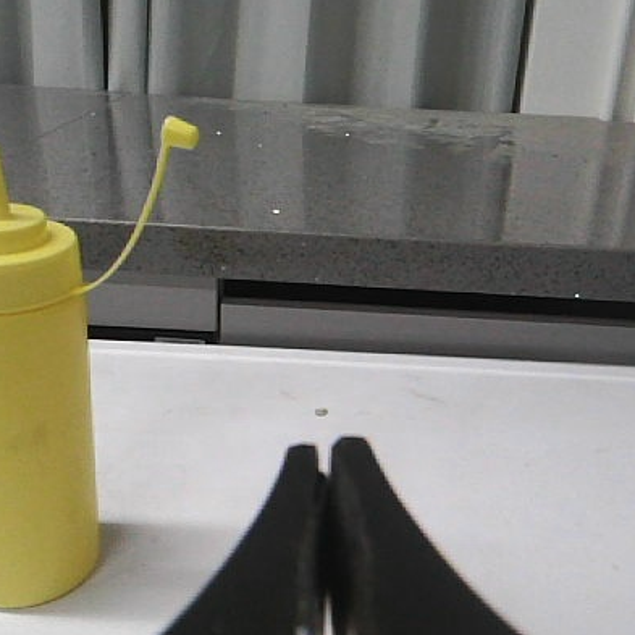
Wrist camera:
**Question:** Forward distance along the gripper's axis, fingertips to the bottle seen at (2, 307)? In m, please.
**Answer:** 0.178 metres ahead.

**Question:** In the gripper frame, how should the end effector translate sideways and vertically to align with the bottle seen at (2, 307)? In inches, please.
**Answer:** The gripper should go 4.9 inches to the left and 1.6 inches down.

